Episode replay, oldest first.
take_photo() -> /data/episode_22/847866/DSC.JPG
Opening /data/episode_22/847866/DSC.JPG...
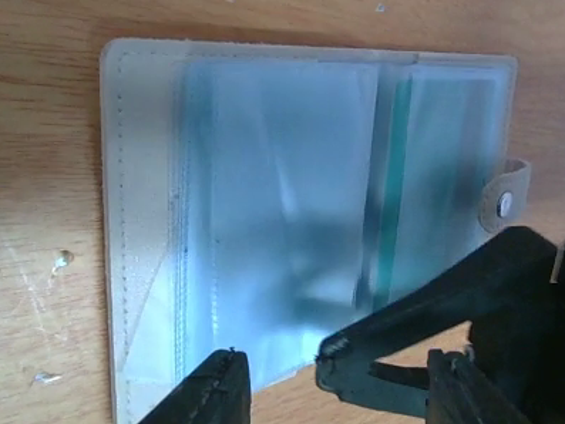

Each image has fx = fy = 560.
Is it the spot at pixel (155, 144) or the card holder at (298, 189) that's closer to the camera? spot at pixel (155, 144)
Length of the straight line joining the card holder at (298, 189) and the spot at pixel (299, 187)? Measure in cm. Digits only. 0.1
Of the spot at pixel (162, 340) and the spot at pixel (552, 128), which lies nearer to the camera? spot at pixel (162, 340)
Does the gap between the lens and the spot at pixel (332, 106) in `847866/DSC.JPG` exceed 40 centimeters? no
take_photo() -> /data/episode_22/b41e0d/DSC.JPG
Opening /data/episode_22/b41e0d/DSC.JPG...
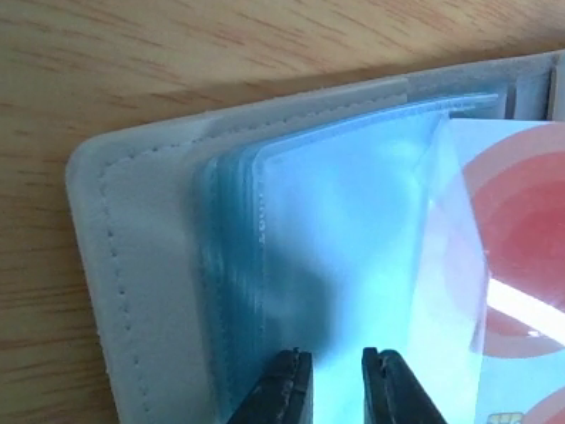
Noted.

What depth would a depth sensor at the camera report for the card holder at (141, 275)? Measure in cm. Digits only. 8.1
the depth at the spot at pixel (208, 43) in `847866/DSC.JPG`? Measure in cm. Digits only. 13.6
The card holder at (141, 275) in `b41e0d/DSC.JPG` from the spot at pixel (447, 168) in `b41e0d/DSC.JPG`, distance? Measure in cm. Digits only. 5.7
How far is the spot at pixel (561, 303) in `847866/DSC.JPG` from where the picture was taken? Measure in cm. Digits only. 16.4
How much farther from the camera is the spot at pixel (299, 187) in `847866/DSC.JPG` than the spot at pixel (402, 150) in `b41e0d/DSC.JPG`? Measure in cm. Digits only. 6.6
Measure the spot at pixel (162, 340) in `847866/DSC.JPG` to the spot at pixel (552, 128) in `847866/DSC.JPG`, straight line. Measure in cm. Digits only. 19.3
